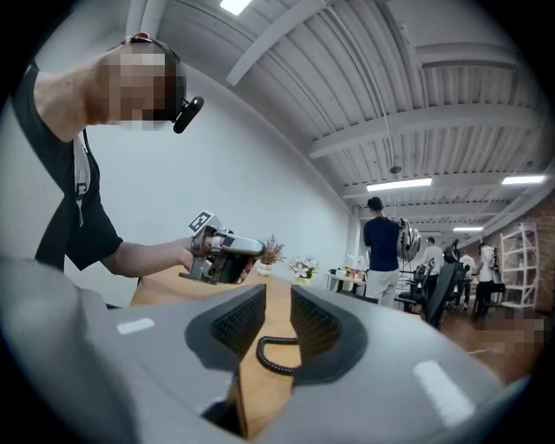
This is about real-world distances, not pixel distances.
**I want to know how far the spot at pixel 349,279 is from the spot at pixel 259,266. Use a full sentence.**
In the real scene, the spot at pixel 349,279 and the spot at pixel 259,266 are separated by 137.8 centimeters, point to point.

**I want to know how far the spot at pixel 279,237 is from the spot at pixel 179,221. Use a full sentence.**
In the real scene, the spot at pixel 279,237 and the spot at pixel 179,221 are separated by 124.5 centimeters, point to point.

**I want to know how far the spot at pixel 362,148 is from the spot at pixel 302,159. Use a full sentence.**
In the real scene, the spot at pixel 362,148 and the spot at pixel 302,159 are separated by 117.8 centimeters, point to point.

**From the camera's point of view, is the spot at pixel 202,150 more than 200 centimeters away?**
no

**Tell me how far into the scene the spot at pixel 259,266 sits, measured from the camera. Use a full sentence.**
The camera is separated from the spot at pixel 259,266 by 87.3 centimeters.

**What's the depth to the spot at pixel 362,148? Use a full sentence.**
The camera sees the spot at pixel 362,148 at a depth of 198.9 centimeters.

